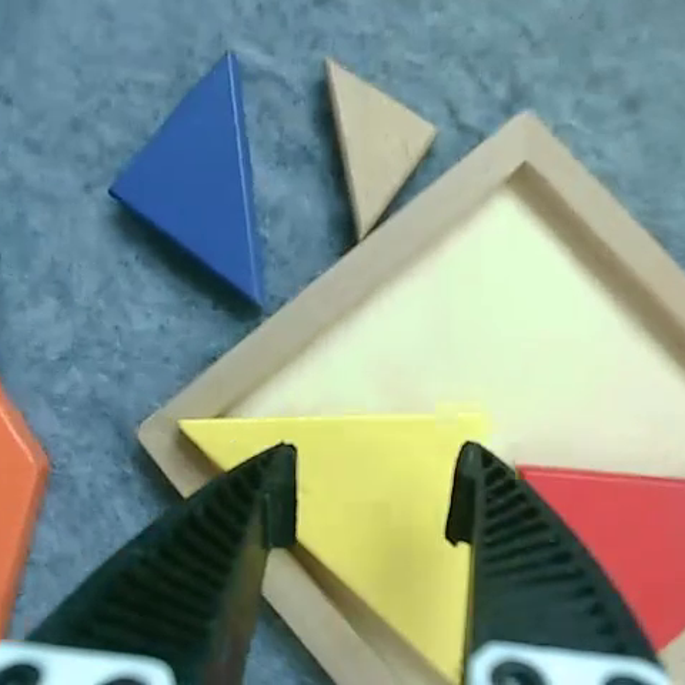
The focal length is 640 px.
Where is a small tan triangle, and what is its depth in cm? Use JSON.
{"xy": [371, 136], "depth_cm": 15.3}
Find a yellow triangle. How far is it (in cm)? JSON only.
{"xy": [364, 564], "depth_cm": 14.0}
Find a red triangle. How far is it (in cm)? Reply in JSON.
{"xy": [664, 548], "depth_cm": 13.9}
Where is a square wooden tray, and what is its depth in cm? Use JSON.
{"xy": [343, 276], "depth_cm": 14.9}
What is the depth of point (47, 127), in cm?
16.4
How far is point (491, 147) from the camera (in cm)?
15.4
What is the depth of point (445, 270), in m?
0.155
